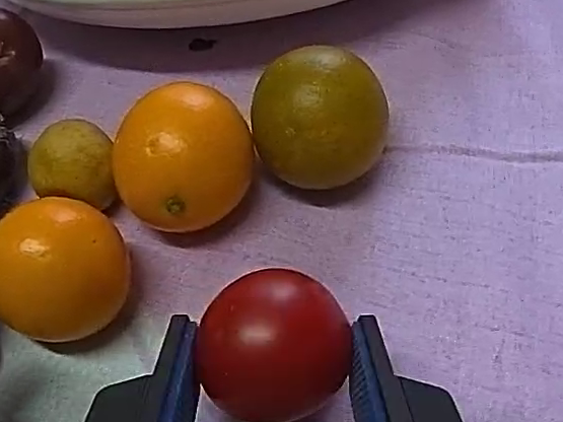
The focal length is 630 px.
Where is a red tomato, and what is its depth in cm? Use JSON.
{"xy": [274, 344], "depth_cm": 10.6}
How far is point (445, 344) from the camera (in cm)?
14.0
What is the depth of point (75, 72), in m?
0.215
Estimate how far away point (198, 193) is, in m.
0.150
